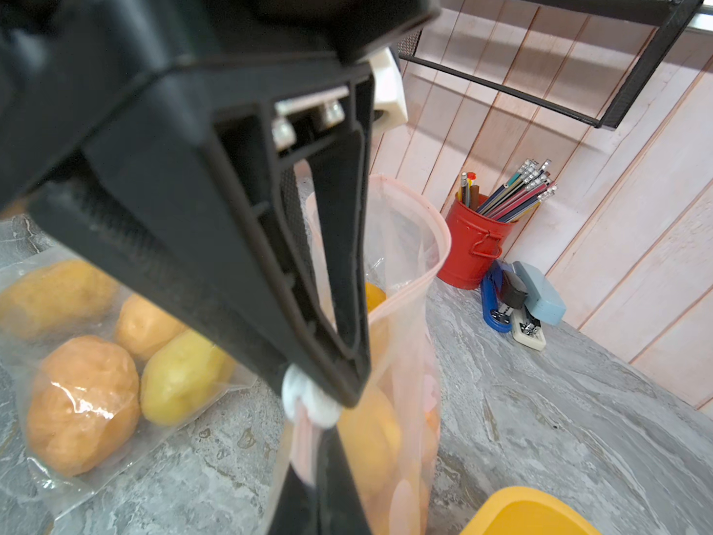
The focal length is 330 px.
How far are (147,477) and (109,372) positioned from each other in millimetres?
76

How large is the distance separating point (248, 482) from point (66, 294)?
205mm

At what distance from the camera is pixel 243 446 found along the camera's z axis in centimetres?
26.5

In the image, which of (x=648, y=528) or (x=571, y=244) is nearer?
(x=648, y=528)

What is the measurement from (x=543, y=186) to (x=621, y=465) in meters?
0.305

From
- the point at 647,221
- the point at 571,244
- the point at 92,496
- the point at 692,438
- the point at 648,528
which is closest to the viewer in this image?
the point at 92,496

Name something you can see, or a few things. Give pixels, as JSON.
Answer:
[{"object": "zipper bag", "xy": [408, 249]}]

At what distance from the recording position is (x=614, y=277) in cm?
52.9

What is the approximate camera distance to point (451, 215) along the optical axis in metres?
0.529

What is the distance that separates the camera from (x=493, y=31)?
0.557 m

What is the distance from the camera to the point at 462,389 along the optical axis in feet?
1.272

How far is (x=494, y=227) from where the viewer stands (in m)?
0.492

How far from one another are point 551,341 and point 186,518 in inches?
19.51

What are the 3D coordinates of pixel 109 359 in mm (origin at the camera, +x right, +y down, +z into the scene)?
(-180, 62, 221)

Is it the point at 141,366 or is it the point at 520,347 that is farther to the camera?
the point at 520,347

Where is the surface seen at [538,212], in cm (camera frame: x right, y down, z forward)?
(29.6, -8.7, 57.4)

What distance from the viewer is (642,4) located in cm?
35.0

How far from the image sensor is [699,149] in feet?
1.477
